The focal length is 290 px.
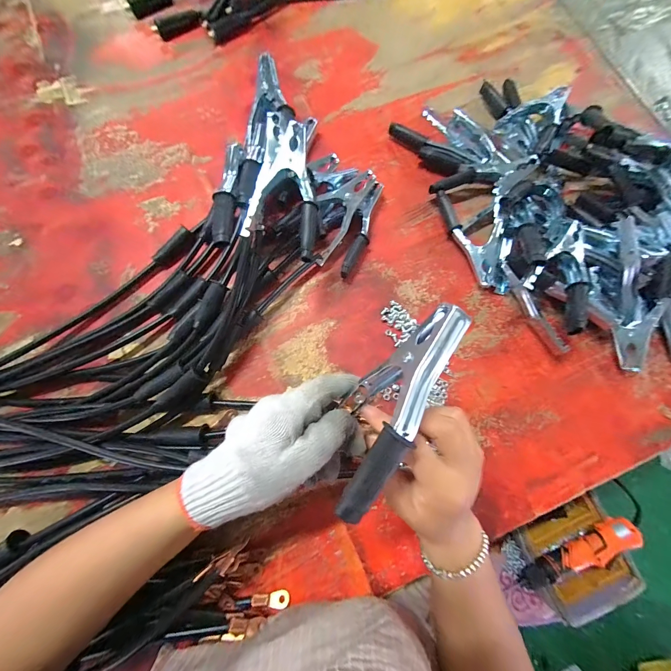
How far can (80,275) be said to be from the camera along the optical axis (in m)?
0.387

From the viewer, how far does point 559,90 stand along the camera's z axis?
0.439m

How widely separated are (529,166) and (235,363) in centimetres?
48.3

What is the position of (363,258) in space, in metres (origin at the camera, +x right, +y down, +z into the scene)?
(0.038, -0.107, 0.395)

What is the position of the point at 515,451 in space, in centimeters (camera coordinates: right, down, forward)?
(21.3, 13.8, 34.0)

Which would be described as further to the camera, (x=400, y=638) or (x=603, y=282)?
(x=603, y=282)

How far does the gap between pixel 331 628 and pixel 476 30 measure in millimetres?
870

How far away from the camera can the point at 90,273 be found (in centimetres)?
38.8

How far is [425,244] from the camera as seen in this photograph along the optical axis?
40.4 centimetres

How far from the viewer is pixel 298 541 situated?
0.314 metres

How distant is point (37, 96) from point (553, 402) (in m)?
0.888

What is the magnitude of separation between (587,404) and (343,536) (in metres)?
0.336

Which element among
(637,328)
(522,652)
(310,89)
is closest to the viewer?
(522,652)

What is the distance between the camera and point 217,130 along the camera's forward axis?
17.74 inches

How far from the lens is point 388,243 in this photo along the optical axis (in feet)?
1.324

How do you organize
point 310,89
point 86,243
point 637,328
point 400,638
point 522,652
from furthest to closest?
point 310,89
point 86,243
point 637,328
point 522,652
point 400,638

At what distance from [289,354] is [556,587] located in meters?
0.685

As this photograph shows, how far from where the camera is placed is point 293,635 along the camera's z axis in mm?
211

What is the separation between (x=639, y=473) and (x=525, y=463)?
1377 millimetres

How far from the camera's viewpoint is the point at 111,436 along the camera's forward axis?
31.3cm

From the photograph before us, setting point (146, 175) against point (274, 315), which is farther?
point (146, 175)

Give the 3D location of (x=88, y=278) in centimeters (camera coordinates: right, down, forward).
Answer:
(-33.4, -7.7, 38.8)

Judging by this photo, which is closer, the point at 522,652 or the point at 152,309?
the point at 522,652
